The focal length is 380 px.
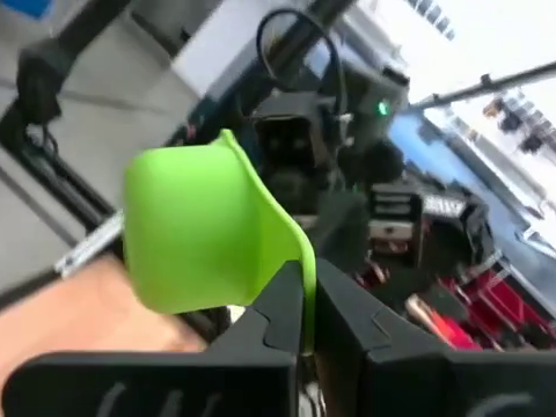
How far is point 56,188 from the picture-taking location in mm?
564

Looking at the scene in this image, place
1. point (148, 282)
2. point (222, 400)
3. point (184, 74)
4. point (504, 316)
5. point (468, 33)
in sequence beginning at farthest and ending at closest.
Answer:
point (184, 74) → point (504, 316) → point (468, 33) → point (148, 282) → point (222, 400)

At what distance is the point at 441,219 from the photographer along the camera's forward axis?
0.45 metres

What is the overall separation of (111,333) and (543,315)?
5.18m

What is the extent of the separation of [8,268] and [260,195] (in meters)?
1.68

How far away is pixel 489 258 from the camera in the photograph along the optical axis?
20.29 inches

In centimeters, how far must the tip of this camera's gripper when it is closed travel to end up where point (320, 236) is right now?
11.1

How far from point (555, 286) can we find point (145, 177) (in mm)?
5465

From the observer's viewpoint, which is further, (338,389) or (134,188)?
(134,188)

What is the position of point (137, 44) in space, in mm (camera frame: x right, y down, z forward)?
(-2032, -2362, 5306)

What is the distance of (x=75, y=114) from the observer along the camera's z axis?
9.233ft

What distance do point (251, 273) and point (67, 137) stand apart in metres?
2.77

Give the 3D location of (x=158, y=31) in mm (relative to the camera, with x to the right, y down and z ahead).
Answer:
(-1740, -2558, 5346)

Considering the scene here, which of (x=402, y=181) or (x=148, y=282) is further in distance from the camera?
(x=402, y=181)

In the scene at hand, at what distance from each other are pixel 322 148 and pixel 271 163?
0.04 m

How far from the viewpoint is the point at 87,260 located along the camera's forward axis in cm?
49.1

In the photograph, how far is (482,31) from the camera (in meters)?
3.28

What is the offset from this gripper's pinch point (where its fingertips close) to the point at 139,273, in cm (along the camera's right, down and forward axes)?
(-5.9, 0.6, 3.0)

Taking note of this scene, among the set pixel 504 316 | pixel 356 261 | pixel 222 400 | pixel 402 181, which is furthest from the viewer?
pixel 504 316

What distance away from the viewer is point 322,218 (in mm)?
229

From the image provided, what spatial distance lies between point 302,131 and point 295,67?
0.872ft

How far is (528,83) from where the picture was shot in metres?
2.33

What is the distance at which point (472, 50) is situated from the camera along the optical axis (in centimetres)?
345.6

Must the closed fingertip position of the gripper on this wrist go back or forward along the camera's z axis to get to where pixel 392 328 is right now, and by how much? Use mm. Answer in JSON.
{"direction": "back", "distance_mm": 43}

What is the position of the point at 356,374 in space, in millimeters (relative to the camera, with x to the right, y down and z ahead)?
(13, 27, 62)

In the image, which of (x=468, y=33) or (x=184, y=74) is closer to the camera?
(x=468, y=33)

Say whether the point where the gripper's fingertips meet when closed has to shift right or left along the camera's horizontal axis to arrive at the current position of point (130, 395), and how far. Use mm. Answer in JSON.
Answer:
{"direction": "left", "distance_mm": 20}
